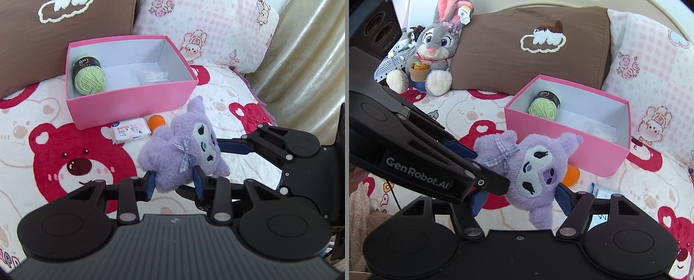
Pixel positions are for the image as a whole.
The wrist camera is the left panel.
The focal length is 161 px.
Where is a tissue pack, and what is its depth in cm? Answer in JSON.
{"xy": [129, 131], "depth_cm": 34.2}
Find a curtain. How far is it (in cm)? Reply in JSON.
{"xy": [301, 64], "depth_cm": 59.7}
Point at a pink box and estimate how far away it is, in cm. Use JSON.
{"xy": [129, 101], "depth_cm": 31.2}
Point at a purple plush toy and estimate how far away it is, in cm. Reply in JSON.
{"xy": [183, 151], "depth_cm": 14.9}
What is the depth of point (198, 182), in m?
0.116
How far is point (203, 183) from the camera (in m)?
0.107
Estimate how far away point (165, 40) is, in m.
0.429
